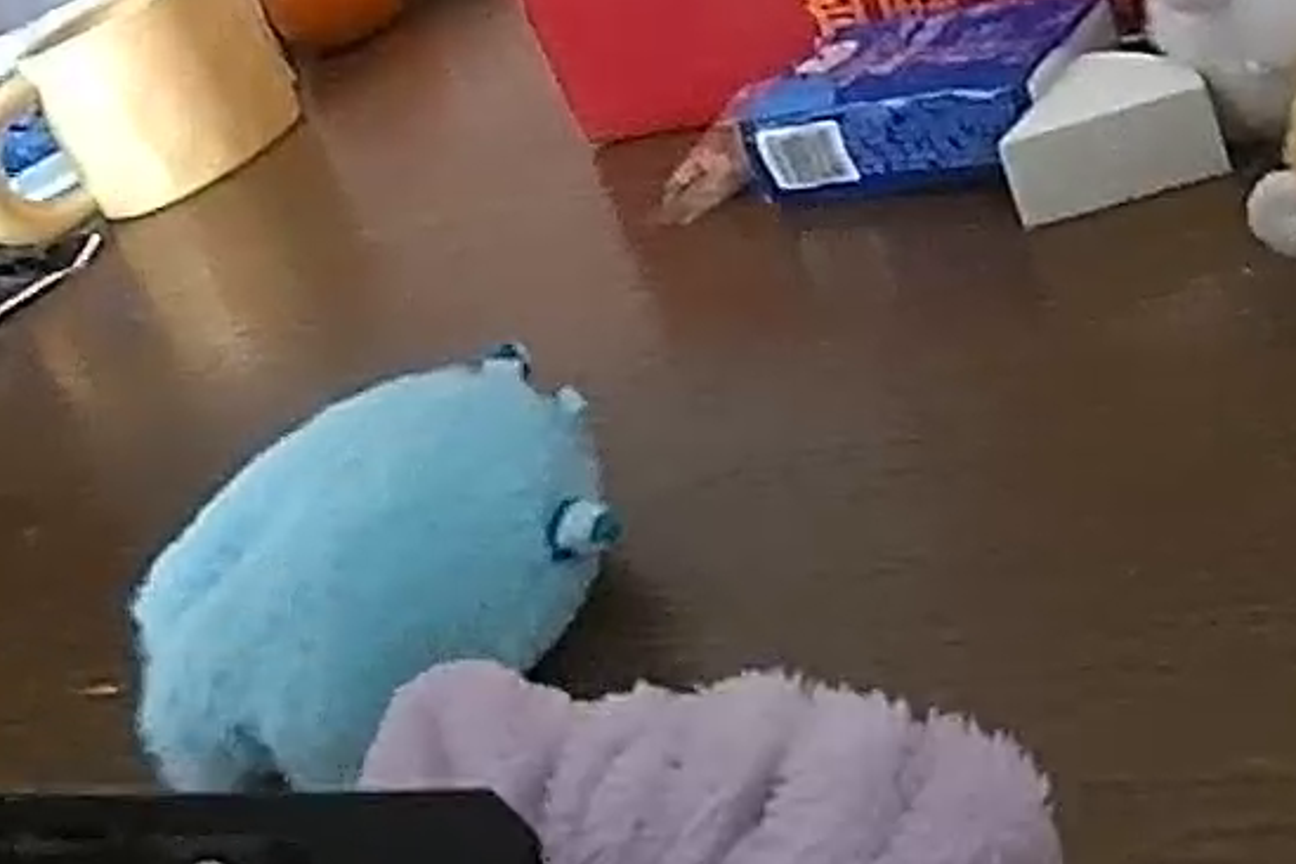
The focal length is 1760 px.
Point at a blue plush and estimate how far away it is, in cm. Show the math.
Location: (430, 520)
Edge pixels: (140, 728), (589, 431)
Apparent size = √((589 - 140)² + (728 - 431)²) = 538 px
Actual size ≈ 8.6 cm
Distance from the camera = focal length · actual size / apparent size = 1760 · 8.6 / 538 = 28.1 cm
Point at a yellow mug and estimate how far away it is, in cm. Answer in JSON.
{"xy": [154, 83], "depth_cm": 60.8}
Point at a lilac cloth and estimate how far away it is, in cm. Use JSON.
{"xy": [822, 851], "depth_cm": 13.8}
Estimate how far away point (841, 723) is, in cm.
14.7
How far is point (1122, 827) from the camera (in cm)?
20.7
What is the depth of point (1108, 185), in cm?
34.1
